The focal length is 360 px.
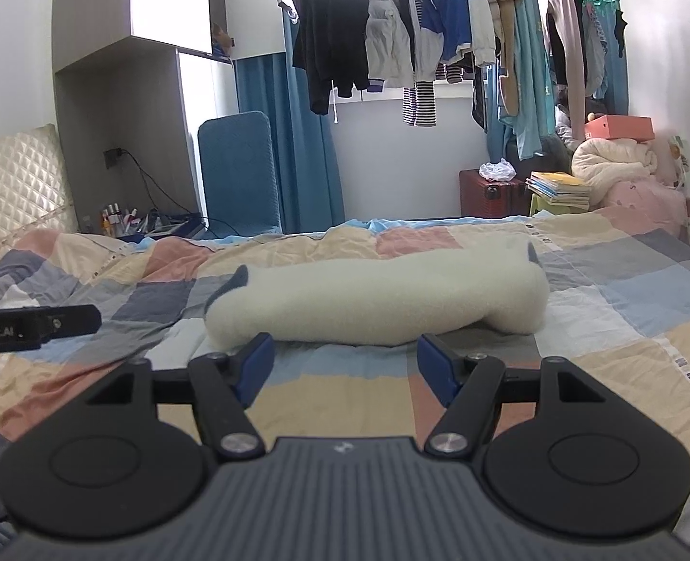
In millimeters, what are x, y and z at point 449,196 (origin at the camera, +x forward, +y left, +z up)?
(2365, -732, 582)

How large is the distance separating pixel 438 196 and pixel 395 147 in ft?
1.503

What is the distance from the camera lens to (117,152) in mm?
1387

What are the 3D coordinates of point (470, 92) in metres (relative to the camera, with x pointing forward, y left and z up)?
(1.937, -0.805, 1.188)

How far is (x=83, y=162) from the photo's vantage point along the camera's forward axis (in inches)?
47.43

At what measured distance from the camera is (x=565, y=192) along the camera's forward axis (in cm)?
131.0

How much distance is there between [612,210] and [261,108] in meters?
2.027

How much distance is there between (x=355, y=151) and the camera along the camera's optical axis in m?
2.248

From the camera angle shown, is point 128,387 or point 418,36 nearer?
point 128,387

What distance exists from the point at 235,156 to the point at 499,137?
5.414 feet

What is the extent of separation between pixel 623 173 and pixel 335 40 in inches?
54.71

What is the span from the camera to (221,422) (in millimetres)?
64

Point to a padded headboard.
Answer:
[8,183]

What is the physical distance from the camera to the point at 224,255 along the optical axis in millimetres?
811

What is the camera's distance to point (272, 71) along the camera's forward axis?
192.9cm

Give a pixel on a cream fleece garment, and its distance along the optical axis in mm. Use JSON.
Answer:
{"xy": [378, 304], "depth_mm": 441}

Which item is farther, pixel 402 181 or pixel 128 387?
pixel 402 181

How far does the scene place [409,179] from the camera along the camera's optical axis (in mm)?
2324

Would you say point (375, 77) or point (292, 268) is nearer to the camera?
point (292, 268)

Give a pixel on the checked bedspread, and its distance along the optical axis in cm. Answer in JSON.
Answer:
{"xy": [628, 304], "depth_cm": 43.9}
